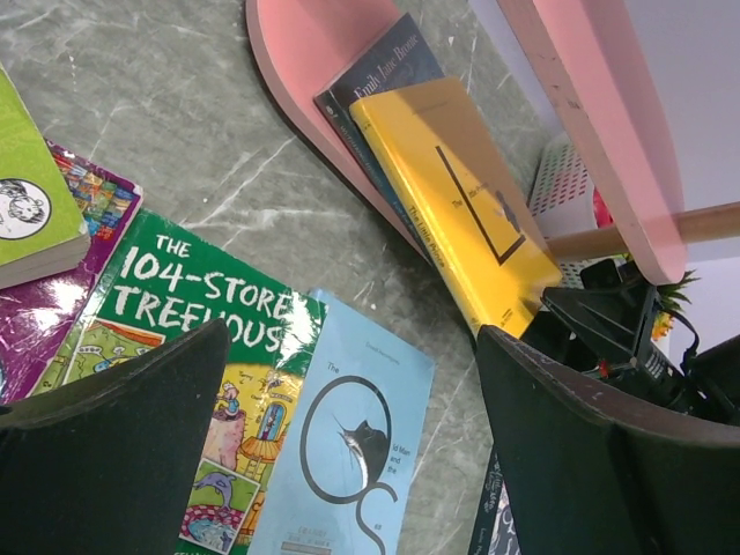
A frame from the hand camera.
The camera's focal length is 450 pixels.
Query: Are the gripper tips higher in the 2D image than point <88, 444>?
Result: Yes.
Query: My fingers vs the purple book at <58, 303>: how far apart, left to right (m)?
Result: 0.135 m left.
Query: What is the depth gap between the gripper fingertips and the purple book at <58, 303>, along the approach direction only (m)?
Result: 0.038 m.
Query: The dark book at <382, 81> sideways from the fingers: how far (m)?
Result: 0.013 m right.
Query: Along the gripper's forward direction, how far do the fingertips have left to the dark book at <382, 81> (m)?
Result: 0.268 m.
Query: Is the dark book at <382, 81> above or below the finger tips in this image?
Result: Above.
